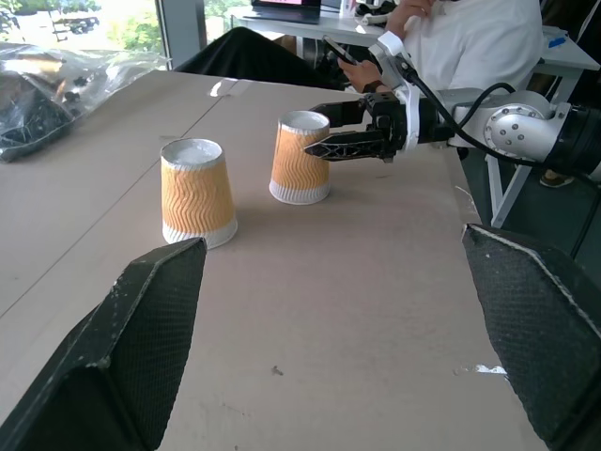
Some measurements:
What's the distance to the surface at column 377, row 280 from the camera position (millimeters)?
approx. 330 mm

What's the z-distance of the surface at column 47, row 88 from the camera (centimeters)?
approx. 51.5 cm

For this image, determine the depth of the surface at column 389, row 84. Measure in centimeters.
approx. 36.8 cm

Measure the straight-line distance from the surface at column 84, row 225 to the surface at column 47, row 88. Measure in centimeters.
approx. 27.7 cm

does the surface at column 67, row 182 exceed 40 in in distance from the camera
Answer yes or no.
no

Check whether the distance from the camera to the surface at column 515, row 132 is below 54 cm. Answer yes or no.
yes

